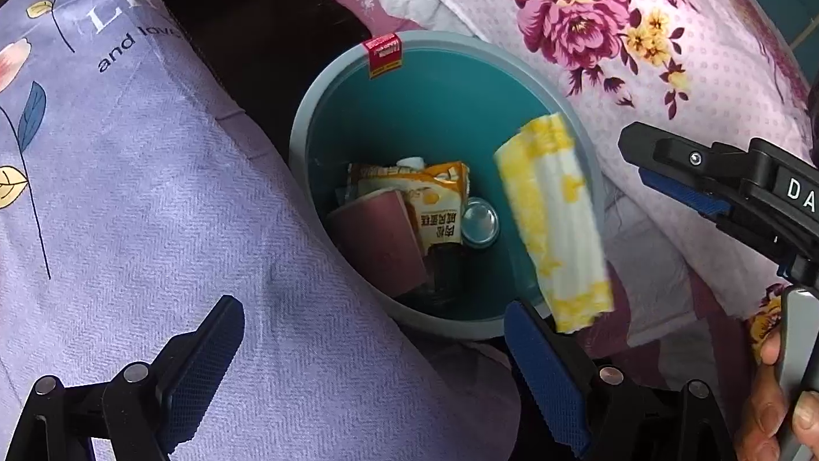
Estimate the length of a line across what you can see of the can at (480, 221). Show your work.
Actual size ≈ 5.7 cm
Endpoints: (480, 197), (480, 249)
Apparent size = 249 - 197 = 52 px
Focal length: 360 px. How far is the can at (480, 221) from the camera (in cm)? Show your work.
Distance from the camera = focal length × actual size / apparent size = 360 × 5.7 / 52 = 39.5 cm
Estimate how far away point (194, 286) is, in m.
0.13
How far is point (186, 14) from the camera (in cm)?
82.8
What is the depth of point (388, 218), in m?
0.30
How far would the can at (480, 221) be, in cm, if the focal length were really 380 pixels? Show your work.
Distance from the camera = focal length × actual size / apparent size = 380 × 5.7 / 52 = 41.7 cm
